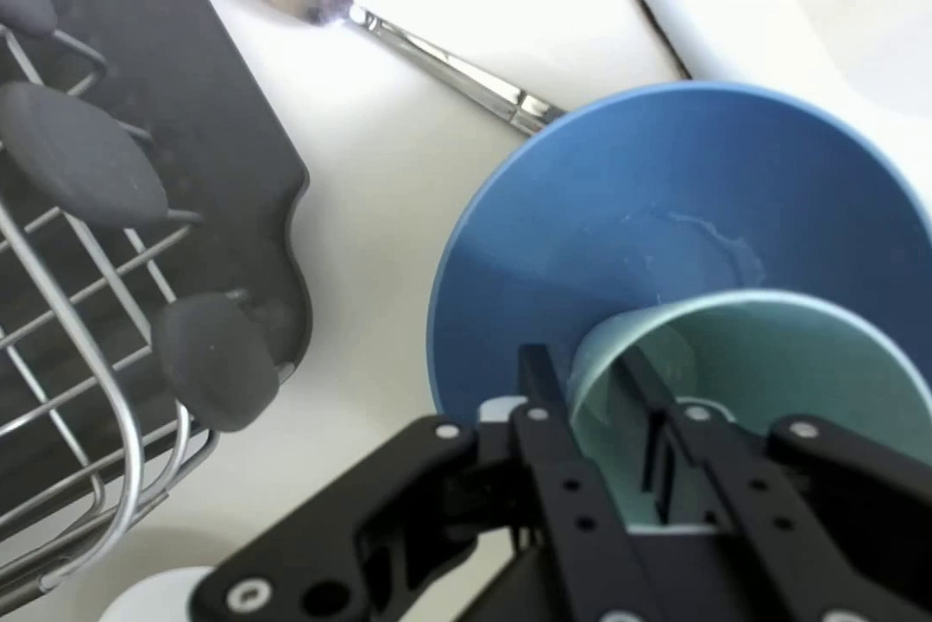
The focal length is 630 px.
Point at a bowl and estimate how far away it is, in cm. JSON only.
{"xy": [506, 285], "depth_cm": 25.0}
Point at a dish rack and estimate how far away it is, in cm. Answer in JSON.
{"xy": [66, 303], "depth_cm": 17.7}
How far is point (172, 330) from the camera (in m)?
0.158
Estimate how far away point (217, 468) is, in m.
0.312
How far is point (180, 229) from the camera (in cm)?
25.7
